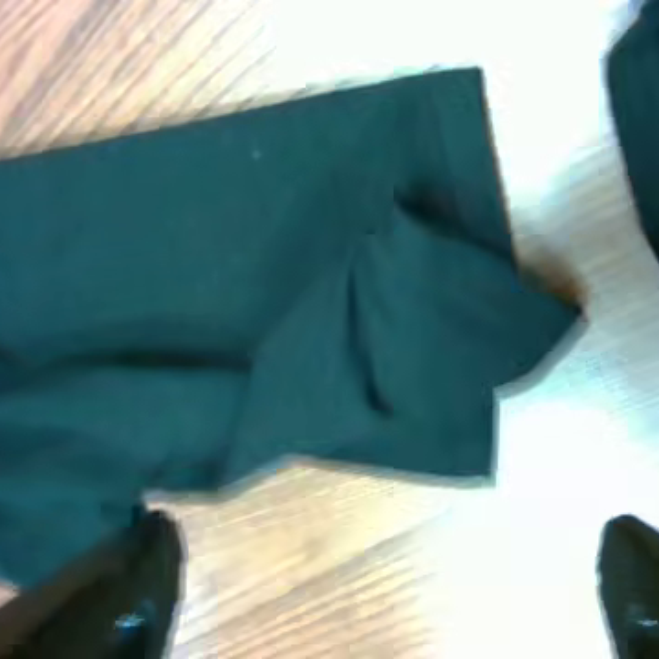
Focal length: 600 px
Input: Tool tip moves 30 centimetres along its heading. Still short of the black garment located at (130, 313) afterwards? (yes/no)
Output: No
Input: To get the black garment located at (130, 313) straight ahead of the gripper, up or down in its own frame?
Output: down
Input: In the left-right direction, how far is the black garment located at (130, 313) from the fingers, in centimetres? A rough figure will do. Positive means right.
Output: -13
